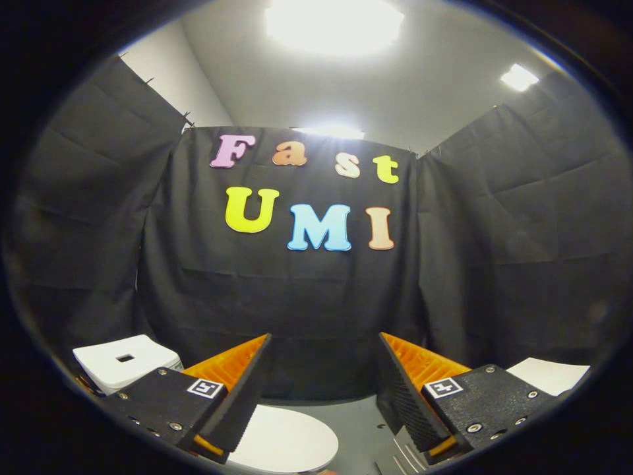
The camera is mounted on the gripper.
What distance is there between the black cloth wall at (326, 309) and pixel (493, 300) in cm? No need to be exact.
85cm
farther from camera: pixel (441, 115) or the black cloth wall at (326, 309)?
pixel (441, 115)
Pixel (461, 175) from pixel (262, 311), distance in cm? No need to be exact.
148cm
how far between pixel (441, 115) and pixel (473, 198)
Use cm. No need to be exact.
260cm
